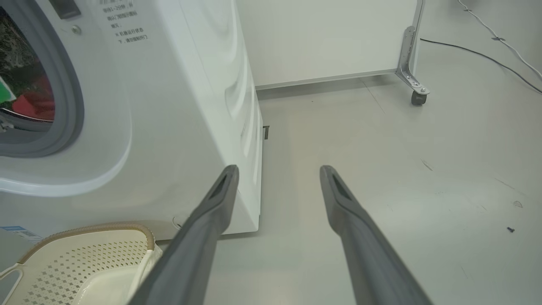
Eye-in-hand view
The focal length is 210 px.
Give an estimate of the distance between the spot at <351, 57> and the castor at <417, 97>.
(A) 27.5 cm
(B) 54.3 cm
(A)
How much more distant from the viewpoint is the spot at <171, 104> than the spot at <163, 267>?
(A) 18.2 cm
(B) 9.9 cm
(A)
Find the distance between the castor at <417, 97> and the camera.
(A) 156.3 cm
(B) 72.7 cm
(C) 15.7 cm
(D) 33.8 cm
(B)
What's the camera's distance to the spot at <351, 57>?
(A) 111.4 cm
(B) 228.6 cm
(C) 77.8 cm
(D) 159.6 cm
(C)
